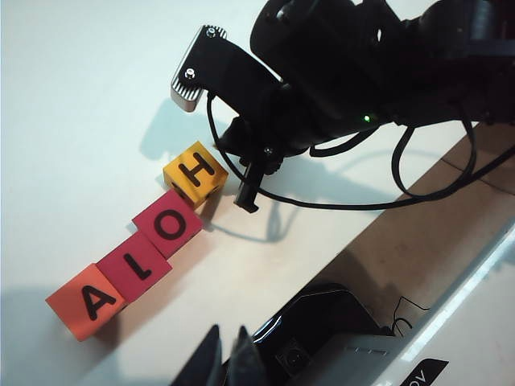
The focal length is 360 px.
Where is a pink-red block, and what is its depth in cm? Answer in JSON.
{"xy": [134, 265], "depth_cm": 36.1}
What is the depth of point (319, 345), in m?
1.129
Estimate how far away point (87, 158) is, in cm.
42.3
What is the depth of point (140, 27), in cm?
47.5
